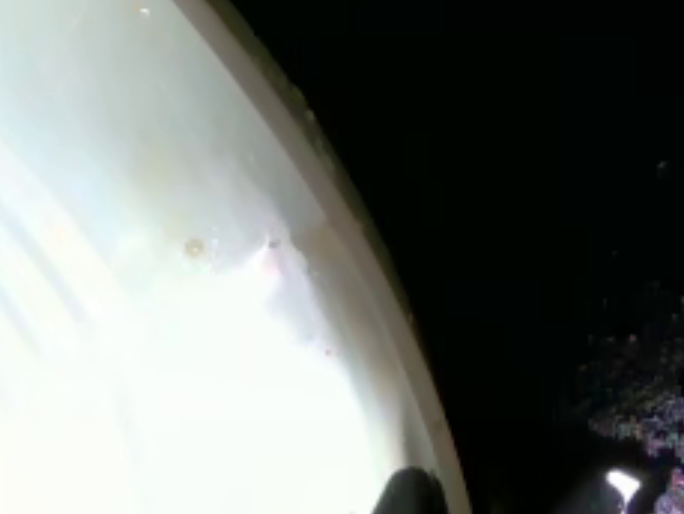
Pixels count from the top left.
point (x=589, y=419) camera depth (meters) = 0.094
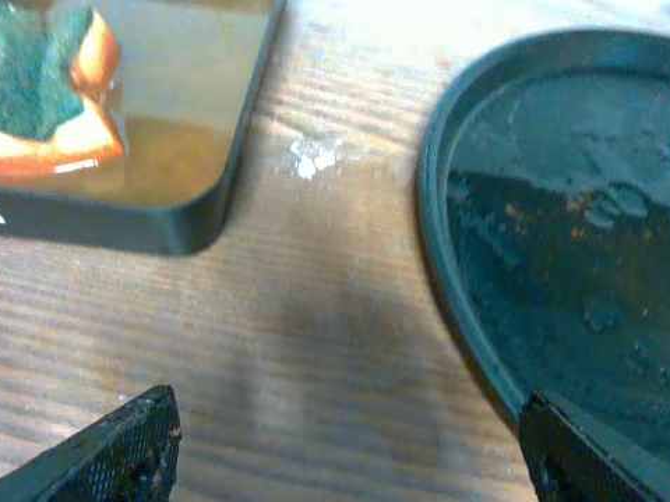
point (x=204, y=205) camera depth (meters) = 0.179
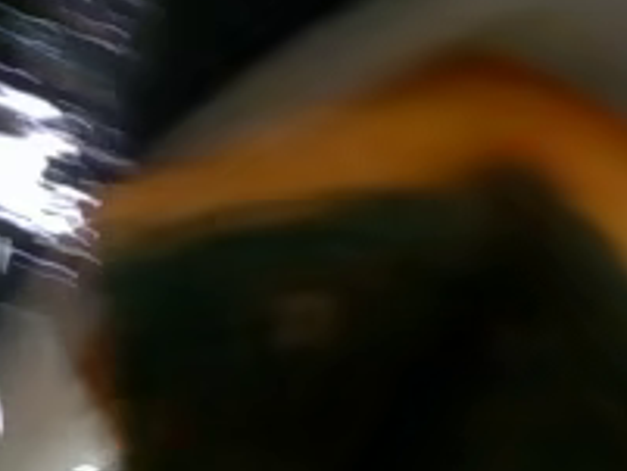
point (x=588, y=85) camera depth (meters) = 0.085
